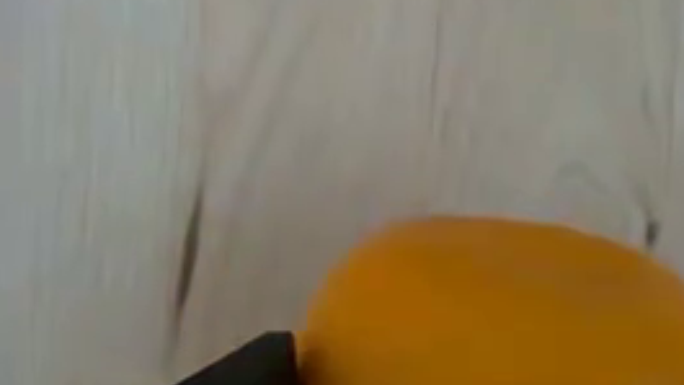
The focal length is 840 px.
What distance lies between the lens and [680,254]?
173 mm

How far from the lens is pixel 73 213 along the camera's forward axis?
0.165m

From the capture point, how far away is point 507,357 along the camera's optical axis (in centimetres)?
9.2

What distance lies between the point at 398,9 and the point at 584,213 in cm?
5.7

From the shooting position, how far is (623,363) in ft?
0.298

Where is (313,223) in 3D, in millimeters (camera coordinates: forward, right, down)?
(167, -5, 6)

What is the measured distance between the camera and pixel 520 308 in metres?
0.096

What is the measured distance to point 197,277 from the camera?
16.5 cm

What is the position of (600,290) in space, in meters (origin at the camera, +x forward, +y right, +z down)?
(0.098, 0.031, 0.012)

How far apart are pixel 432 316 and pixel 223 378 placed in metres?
0.024

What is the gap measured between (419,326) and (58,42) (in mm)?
100

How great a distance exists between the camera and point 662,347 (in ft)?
0.302

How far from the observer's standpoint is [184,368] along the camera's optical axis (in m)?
0.166

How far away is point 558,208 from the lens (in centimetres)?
17.1

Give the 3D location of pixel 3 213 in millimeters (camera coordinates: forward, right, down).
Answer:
(164, -63, 4)

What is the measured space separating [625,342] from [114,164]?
10.6 cm
